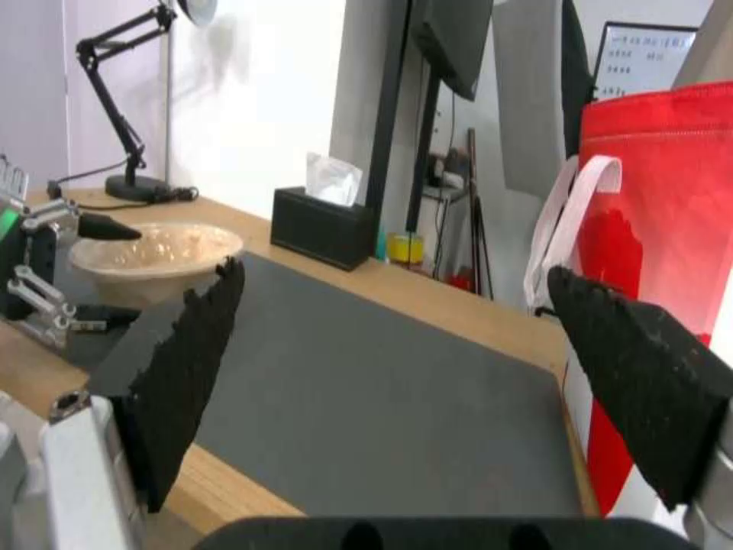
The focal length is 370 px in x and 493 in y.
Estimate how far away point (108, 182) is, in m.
0.909
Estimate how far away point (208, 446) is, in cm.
34.0
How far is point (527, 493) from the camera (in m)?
0.368
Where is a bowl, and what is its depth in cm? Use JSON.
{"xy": [146, 272], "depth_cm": 40.2}
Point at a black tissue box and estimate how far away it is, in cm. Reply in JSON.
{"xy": [332, 234], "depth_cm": 79.4}
